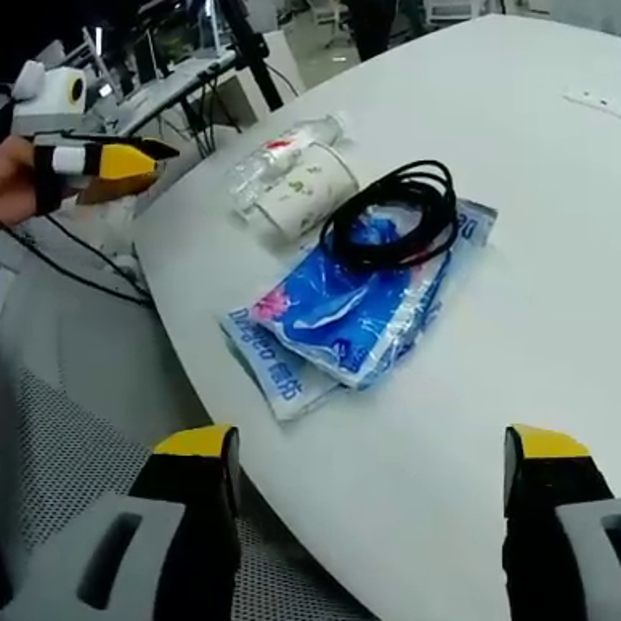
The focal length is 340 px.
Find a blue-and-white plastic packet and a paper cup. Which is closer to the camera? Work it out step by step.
Blue-and-white plastic packet: at (291, 384), depth ≈ 21.3 cm
Paper cup: at (320, 183), depth ≈ 28.9 cm
Comparison: 21.3 < 28.9
Closer: blue-and-white plastic packet
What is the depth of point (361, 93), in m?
0.515
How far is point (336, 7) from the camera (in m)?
3.336
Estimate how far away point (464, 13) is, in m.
2.051
